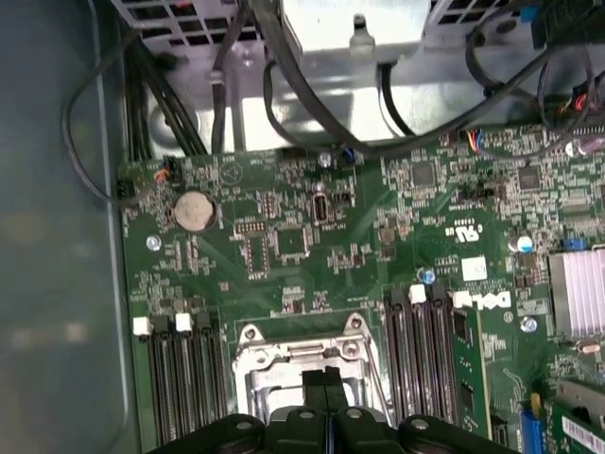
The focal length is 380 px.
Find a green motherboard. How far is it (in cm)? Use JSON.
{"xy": [417, 257], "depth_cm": 20.0}
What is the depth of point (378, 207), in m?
0.200
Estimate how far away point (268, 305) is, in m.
0.198
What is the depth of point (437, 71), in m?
0.217
